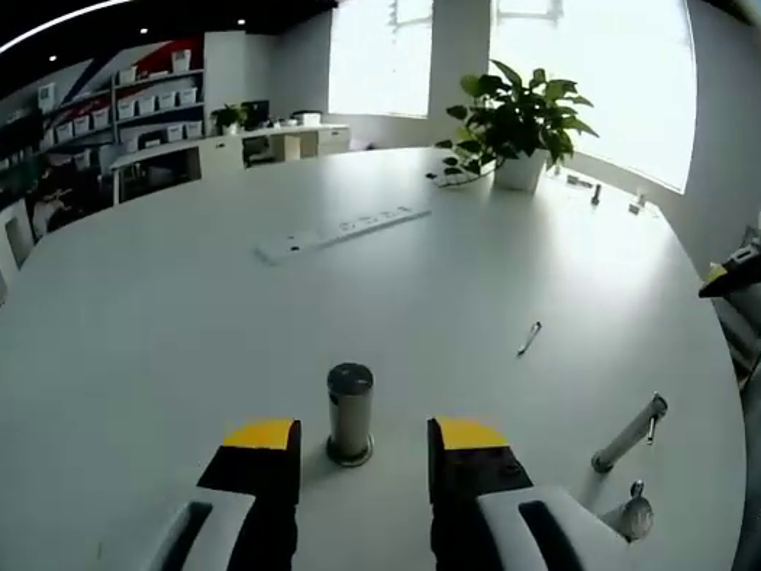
I'm curious how wide the bare pin at 351,405 is.
=> 18 mm.
